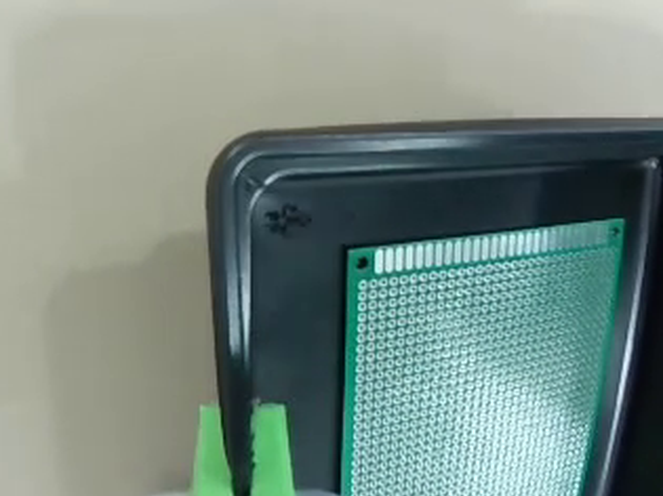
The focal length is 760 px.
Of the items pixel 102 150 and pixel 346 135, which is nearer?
pixel 346 135

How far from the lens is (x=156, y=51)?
0.155m

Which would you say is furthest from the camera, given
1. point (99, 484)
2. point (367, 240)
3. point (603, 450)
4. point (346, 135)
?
point (603, 450)

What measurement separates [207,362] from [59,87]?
0.239 feet

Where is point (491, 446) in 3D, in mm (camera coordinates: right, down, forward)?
(40, 49, 181)

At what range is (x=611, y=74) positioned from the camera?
204mm

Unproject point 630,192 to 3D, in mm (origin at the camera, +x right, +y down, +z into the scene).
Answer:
(73, -13, 174)

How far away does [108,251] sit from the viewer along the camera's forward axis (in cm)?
16.2

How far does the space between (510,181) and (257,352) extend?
65 mm

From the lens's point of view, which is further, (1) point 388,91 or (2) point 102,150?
(1) point 388,91

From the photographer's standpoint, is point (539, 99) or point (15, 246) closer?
point (15, 246)

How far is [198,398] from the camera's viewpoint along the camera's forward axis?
17.9 cm

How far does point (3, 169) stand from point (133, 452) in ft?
0.247

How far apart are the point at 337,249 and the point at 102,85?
60 mm

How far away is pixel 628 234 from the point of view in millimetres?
177

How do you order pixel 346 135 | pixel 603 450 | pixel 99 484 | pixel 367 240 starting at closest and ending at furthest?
1. pixel 346 135
2. pixel 367 240
3. pixel 99 484
4. pixel 603 450

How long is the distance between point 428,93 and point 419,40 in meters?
0.013

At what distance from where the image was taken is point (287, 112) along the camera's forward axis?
0.557 ft

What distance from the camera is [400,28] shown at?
175mm

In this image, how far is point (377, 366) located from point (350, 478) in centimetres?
2.8

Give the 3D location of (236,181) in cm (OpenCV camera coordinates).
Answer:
(-1.4, -1.0, 11.4)

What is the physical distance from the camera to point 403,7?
0.174 m

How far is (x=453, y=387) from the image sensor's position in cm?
17.1
